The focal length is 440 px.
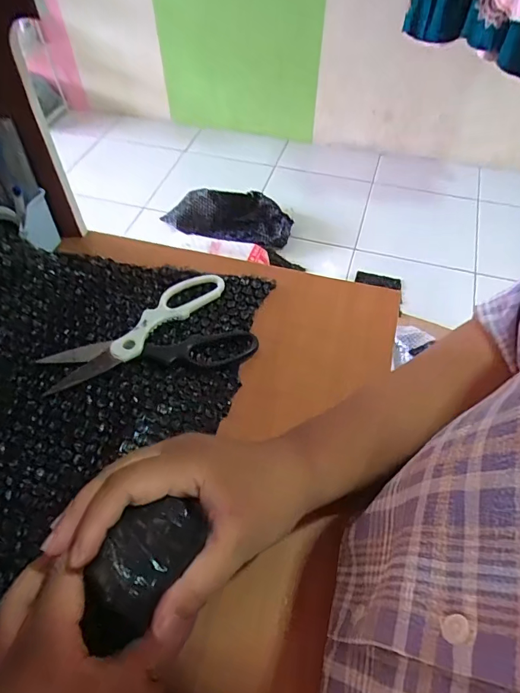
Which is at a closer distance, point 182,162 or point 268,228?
point 268,228

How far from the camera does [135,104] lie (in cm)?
197.4

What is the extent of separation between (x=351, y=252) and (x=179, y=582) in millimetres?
1409

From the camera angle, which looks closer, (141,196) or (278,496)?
(278,496)

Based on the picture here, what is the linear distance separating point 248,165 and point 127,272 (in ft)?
4.92

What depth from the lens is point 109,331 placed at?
17.18 inches

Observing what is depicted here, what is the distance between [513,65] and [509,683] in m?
1.55

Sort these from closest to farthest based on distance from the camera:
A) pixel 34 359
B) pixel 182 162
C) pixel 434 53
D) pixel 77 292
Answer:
pixel 34 359
pixel 77 292
pixel 434 53
pixel 182 162

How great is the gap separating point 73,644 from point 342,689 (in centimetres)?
14.0

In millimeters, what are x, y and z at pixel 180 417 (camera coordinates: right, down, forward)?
(-69, 61, 381)

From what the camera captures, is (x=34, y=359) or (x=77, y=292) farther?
(x=77, y=292)

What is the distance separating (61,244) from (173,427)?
0.912 feet

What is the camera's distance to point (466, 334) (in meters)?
0.33

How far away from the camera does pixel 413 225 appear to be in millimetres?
1690

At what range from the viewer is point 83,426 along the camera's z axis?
376 mm

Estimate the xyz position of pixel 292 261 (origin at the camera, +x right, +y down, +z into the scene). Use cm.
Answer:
(11.0, -29.0, 151.2)

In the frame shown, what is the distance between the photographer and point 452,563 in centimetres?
19.2

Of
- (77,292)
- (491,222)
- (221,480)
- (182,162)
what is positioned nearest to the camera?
(221,480)

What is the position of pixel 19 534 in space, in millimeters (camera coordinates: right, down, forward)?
(-177, 138, 327)

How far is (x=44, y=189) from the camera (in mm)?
465

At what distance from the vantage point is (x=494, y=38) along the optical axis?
3.974 ft

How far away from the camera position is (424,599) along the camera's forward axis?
0.634 ft
